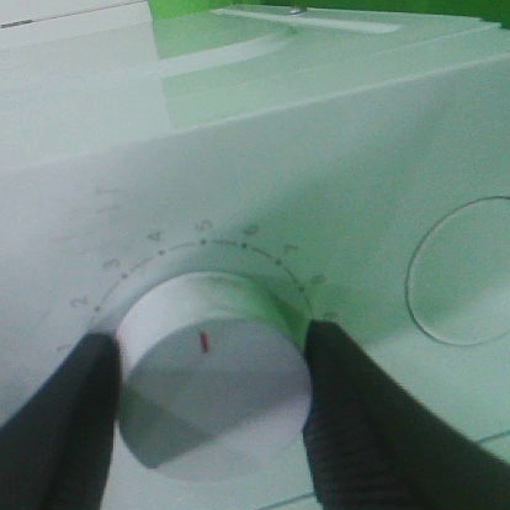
the smooth round white knob seen at (x=208, y=405) distance (gripper tips)	1.1 cm
